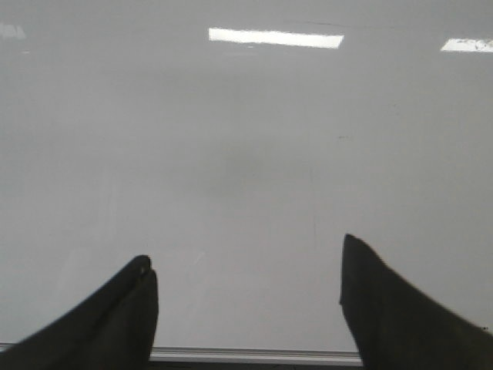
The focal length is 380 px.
In the direction the fingers point, how far is the whiteboard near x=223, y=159 ahead of the jaws (inches)?
10
The gripper needs to line up with the whiteboard; what side-to-side move does that take (inches)?
left by 1
